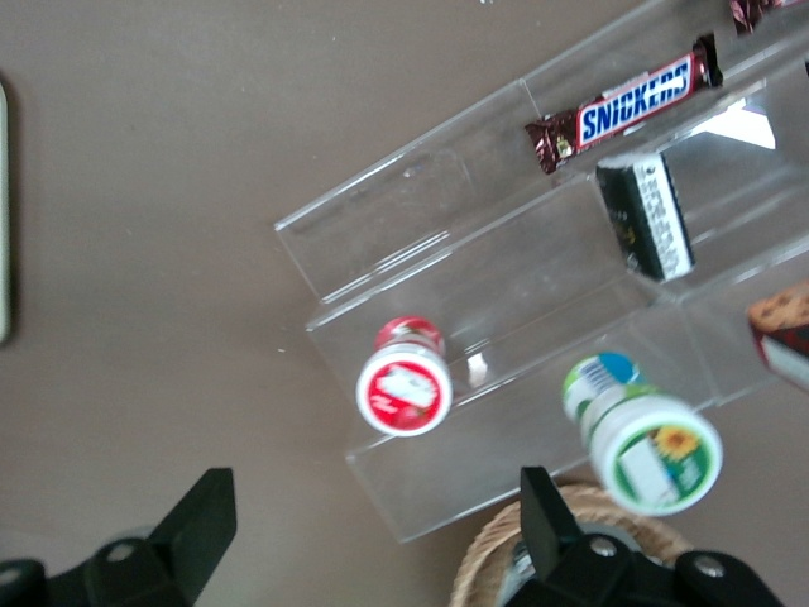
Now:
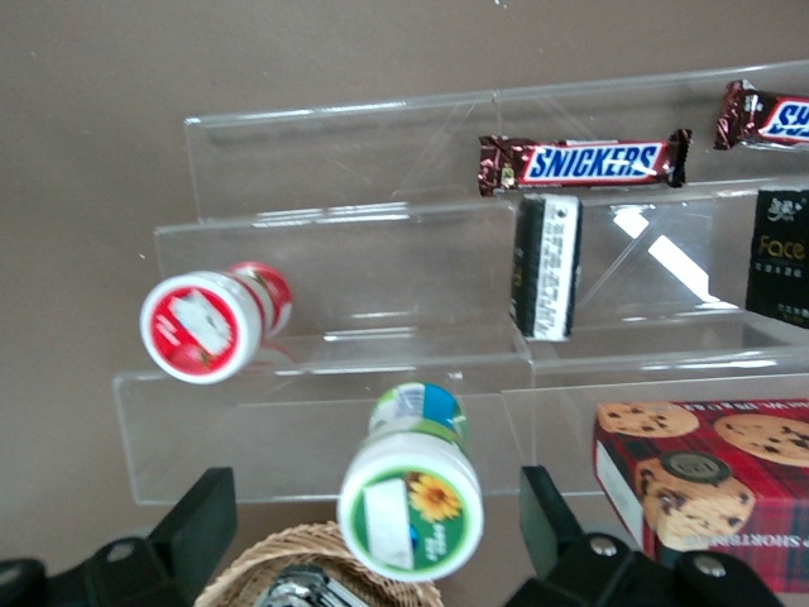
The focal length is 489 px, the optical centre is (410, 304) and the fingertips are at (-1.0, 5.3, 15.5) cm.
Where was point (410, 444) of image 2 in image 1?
[634, 410]
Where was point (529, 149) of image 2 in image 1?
[574, 118]
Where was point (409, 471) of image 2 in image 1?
[647, 431]
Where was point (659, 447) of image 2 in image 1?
out of view
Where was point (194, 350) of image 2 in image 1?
[410, 410]
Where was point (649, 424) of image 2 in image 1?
[804, 308]
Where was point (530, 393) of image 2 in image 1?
[682, 325]
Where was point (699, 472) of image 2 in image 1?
out of view
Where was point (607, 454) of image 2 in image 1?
[780, 349]
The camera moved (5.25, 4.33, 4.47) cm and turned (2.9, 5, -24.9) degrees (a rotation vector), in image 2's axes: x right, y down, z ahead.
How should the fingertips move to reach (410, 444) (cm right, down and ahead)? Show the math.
Match in image 1: (634, 410)
Lens distortion: small
Corrected for the turn = (634, 410) rotated by (-2.9, -5, 24.9) degrees = (520, 507)
Shift in x = 520 - 410 = 110 px
Pixels from centre = 520 - 410 = 110 px
Depth = (focal length · move right - pixels from centre · move ahead) / shift = (489 · 5.25 - 110 · 4.47) / 110 = (2567.25 - 491.7) / 110 = 2075.55 / 110 = 18.9 cm
Right of the camera = (x - centre x) · depth / focal length = (410 - 410) · 18.9 / 489 = 0.0 cm
Down from the camera = (y - centre y) · depth / focal length = (444 - 304) · 18.9 / 489 = 5.4 cm
Offset = (right, down, depth) - fingertips = (0.0, 5.4, 18.9) - (-1.0, 5.3, 15.5) = (1.0, 0.1, 3.4) cm
Would the fingertips close on that exact spot? no
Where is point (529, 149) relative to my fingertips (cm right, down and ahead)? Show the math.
Match in image 1: (574, 118)
Lens distortion: small
Corrected for the turn = (574, 118) rotated by (-2.9, -5, 24.9) degrees = (582, 223)
Shift in y = 223 - 149 = 74 px
Pixels from centre = 223 - 304 = -81 px
Depth = (focal length · move down - pixels from centre · move ahead) / shift = (489 · 4.33 - (-81) · 4.47) / 74 = (2117.37 - (-362.07)) / 74 = 2479.44 / 74 = 33.5 cm
Right of the camera = (x - centre x) · depth / focal length = (529 - 410) · 33.5 / 489 = 8.2 cm
Down from the camera = (y - centre y) · depth / focal length = (149 - 304) · 33.5 / 489 = -10.6 cm
Offset = (right, down, depth) - fingertips = (8.2, -10.6, 33.5) - (-1.0, 5.3, 15.5) = (9.2, -15.9, 18.0) cm
Would the fingertips close on that exact spot? no
